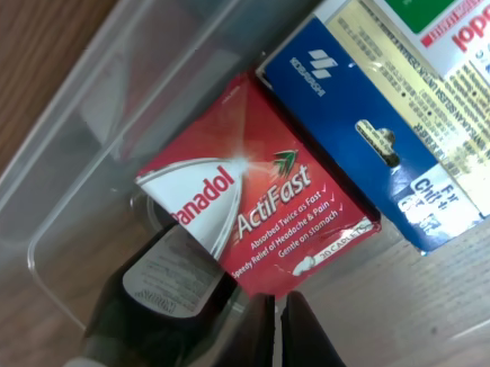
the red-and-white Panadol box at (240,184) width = 7.7 centimeters.
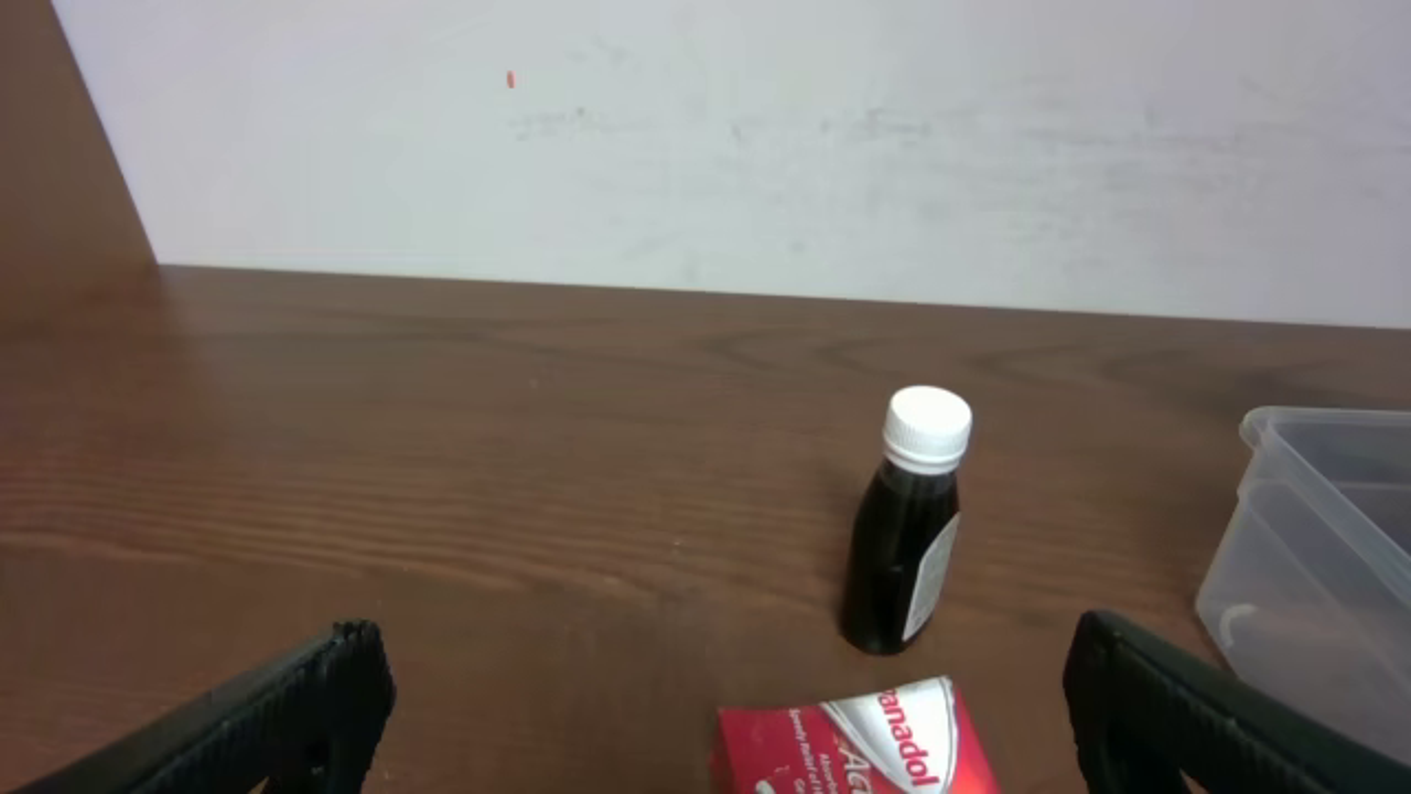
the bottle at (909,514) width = 3.8 centimeters.
